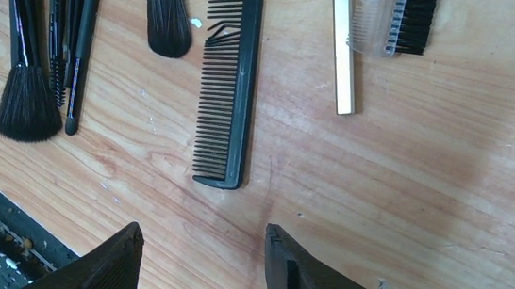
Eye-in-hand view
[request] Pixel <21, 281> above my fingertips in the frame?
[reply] No.
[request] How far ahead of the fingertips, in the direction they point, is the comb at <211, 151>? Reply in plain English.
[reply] Counting only the direction the gripper points, the comb at <211, 151> is ahead of the jaw tips by 3.8 cm.
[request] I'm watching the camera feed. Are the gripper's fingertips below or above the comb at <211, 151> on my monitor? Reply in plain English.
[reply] The gripper's fingertips appear below the comb at <211, 151> in the image.
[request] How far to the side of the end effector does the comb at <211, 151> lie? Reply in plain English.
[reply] To line the gripper up with the comb at <211, 151>, it needs to move 0.2 cm to the right.
